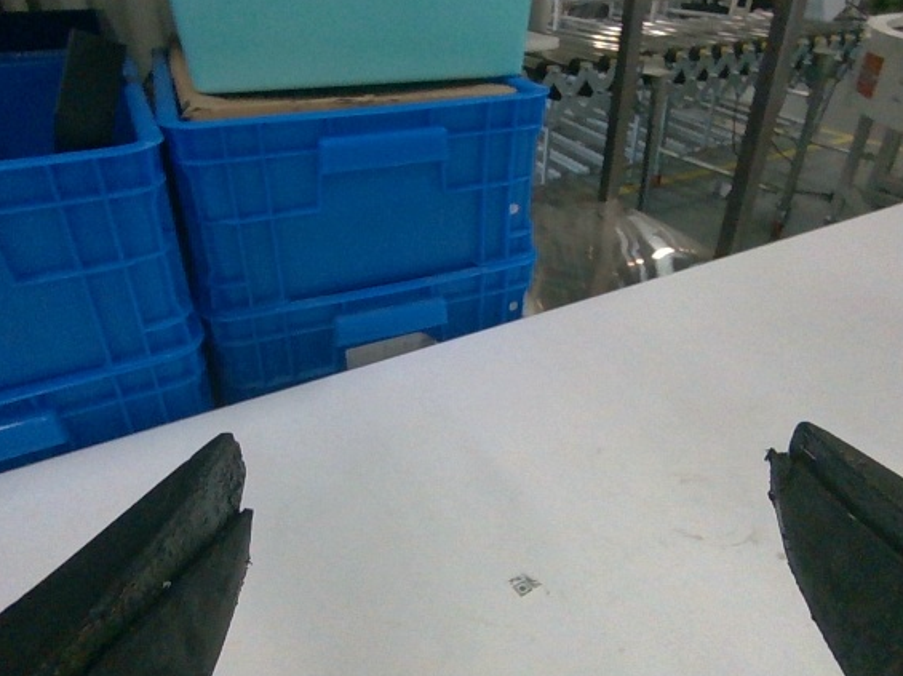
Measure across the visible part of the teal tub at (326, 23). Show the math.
Actual span ≈ 29.9 cm
Endpoints: (176, 23), (528, 23)
Span in pixels = 528 − 176 = 352 px
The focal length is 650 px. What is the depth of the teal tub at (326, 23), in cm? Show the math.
Distance = focal length × actual span / span in pixels = 650 × 29.9 / 352 = 55.2 cm
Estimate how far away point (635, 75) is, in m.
1.447
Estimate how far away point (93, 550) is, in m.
0.075
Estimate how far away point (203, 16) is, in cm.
50.3
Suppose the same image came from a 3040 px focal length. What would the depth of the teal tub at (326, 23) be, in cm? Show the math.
Distance = focal length × actual span / span in pixels = 3040 × 29.9 / 352 = 258.2 cm
